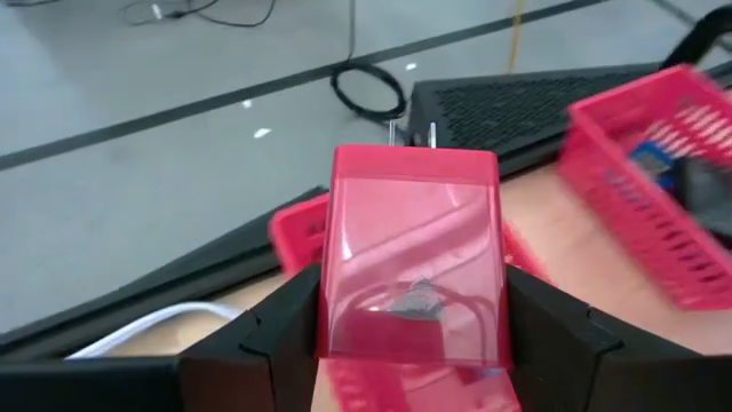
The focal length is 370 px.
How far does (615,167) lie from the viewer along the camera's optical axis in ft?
0.771

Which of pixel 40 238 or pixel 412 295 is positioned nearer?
pixel 412 295

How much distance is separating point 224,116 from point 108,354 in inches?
55.52

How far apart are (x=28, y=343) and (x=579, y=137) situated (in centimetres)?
35.5

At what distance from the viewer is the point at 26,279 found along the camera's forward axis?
43.53 inches

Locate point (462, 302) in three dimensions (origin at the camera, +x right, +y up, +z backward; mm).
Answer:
(23, -22, -89)

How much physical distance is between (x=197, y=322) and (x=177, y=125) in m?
1.440

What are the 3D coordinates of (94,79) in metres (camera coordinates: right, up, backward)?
(-1.187, 0.563, -1.583)

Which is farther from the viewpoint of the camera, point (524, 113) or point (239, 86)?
point (239, 86)

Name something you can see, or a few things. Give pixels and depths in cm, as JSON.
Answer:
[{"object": "red block", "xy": [413, 258], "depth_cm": 9.4}]

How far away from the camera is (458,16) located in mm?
1803

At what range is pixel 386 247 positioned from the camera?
96mm

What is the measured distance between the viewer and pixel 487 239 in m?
0.095

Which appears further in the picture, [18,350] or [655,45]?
[655,45]

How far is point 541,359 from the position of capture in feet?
0.248

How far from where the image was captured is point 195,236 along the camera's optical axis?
3.904 feet

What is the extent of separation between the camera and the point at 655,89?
0.270 meters

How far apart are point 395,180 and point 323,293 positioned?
37 mm
